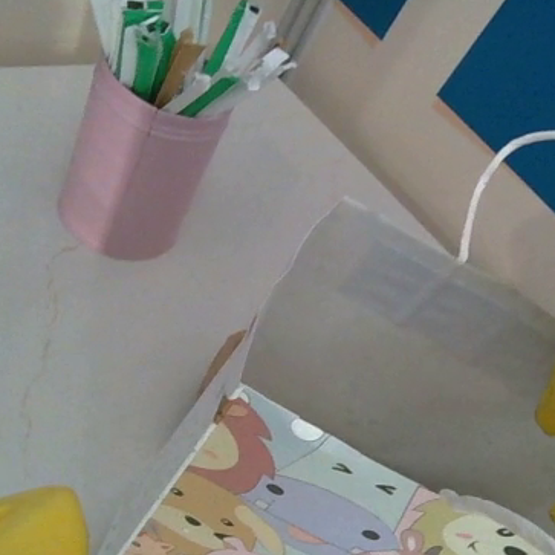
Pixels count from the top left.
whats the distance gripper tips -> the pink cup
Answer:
about 40.8 centimetres
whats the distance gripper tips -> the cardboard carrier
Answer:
about 13.5 centimetres
